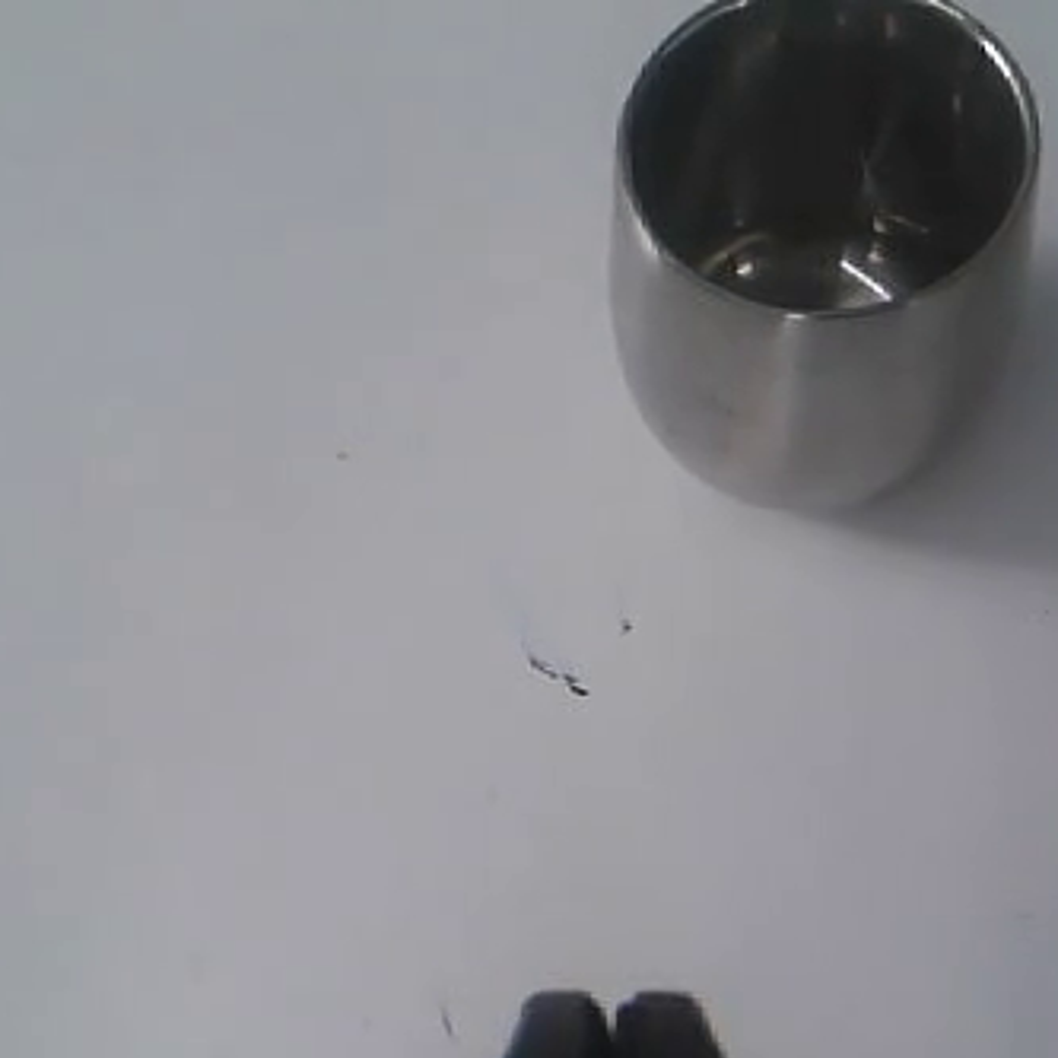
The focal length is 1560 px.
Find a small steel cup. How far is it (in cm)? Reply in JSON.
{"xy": [827, 157], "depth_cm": 29.8}
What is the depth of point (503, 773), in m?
0.30
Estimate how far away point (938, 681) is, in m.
0.30
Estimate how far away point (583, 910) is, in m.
0.29
